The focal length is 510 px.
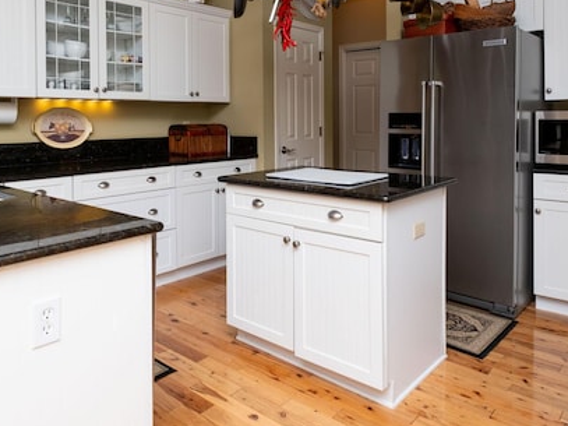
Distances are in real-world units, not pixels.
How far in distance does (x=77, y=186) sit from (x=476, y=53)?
2627 millimetres

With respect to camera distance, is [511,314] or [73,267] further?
[511,314]

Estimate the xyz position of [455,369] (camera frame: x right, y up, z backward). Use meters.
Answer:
(0.84, -0.76, -2.51)

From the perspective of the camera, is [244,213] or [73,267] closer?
[73,267]

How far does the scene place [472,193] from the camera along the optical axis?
3204mm

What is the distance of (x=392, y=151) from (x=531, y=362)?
1599mm

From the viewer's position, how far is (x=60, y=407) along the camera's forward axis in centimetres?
129

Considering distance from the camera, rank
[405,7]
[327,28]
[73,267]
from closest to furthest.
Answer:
[73,267], [405,7], [327,28]

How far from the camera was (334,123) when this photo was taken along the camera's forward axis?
6.17 m

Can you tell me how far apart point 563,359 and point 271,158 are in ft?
9.04

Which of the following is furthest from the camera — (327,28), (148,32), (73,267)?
(327,28)

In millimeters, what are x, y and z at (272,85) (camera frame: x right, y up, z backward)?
(-97, 1129, -4487)

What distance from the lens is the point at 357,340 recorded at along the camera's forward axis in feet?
7.25

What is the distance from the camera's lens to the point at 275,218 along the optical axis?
2.46m

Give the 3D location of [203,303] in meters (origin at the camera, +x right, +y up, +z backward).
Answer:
(-0.54, -0.61, -3.48)

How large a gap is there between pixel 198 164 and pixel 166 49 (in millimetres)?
944

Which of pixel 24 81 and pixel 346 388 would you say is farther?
pixel 24 81

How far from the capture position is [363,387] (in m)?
2.29

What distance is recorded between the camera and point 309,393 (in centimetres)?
233

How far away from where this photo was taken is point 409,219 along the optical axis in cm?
221

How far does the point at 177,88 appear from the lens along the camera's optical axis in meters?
4.14

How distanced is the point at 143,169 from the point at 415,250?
2.12 m

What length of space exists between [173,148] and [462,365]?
2.85m
